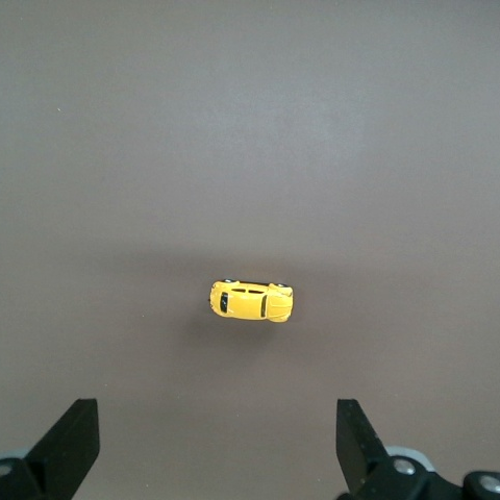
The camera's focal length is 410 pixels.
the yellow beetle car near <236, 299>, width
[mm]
approx. 47 mm
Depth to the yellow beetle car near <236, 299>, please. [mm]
approx. 499 mm
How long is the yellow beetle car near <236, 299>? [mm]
approx. 104 mm
